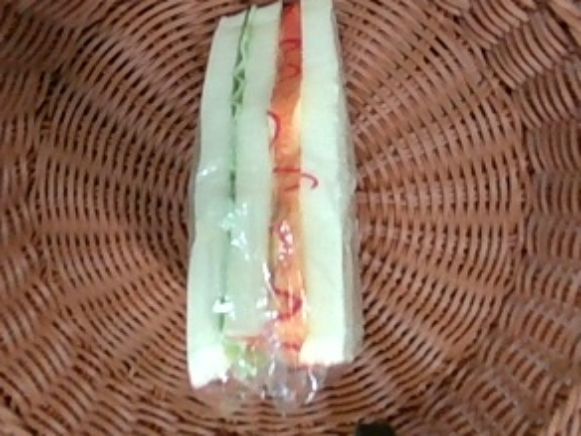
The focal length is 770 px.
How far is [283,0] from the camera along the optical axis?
0.313 metres

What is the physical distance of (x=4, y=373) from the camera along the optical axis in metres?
0.329

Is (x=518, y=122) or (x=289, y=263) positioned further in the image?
(x=518, y=122)

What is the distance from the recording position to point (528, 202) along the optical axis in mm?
330

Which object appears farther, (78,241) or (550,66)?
(78,241)

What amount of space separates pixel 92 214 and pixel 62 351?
0.219 feet

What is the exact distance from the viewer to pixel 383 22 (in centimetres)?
31.1

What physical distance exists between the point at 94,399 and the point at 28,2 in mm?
178

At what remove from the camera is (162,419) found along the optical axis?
14.19 inches

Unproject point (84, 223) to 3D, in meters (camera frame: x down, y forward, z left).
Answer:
(0.003, 0.341, 0.093)

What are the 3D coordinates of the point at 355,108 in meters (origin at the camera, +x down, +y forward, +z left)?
(-0.045, 0.315, -0.026)

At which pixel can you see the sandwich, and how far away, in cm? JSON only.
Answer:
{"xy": [277, 198], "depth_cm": 24.7}

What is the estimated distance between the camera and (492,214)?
12.88 inches

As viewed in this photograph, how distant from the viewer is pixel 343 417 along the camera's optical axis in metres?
0.356

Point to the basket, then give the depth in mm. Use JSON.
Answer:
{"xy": [28, 96], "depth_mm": 322}

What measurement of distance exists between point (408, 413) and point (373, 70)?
15.3 cm

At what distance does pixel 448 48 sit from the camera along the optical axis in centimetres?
31.3

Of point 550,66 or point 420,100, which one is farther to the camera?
point 420,100

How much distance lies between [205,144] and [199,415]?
0.498ft
